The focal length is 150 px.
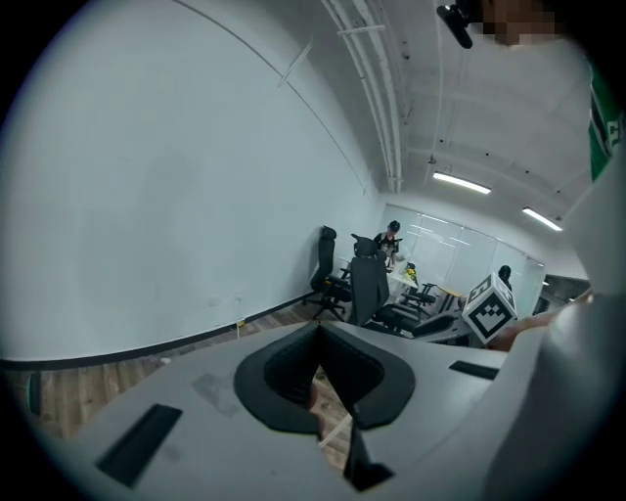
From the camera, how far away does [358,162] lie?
7.021 feet

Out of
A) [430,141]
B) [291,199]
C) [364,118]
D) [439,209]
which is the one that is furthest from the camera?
[439,209]

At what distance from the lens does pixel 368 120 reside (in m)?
1.976

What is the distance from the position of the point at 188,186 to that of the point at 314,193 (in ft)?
3.795

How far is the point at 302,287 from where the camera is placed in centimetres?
196.6

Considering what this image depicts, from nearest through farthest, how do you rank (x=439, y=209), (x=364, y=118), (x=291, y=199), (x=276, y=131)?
(x=276, y=131), (x=291, y=199), (x=364, y=118), (x=439, y=209)

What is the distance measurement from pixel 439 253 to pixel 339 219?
110.44 inches

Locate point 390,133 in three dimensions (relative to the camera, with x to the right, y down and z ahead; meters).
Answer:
(1.071, -1.642, 1.626)

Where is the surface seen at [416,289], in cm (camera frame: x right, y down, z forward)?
(221.3, 84.4, 280.8)

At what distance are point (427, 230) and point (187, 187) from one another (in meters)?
4.274

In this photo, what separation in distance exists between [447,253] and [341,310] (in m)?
3.018

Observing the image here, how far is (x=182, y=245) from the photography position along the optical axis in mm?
681

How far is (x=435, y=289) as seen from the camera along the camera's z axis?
2841 mm

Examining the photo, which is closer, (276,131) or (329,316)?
(276,131)

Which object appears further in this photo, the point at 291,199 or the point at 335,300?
the point at 335,300

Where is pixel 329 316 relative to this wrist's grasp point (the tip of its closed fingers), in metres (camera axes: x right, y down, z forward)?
(0.190, 0.834, 1.774)

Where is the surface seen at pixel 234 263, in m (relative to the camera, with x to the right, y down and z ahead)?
(-0.591, 0.098, 1.017)

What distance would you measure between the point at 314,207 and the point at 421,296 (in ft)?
8.717

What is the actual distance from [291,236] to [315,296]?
1235 mm

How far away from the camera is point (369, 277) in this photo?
106.7 cm

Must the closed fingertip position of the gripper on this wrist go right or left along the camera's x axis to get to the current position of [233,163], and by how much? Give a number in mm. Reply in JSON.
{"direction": "left", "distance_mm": 504}

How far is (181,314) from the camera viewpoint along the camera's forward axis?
0.746m

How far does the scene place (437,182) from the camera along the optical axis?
2.926 metres

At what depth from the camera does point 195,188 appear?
2.115ft

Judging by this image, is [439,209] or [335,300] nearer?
[335,300]

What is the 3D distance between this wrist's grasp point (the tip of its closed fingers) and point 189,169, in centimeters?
94.3

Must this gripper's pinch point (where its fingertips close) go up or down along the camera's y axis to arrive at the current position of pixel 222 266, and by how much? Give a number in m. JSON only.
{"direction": "down", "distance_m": 0.061}
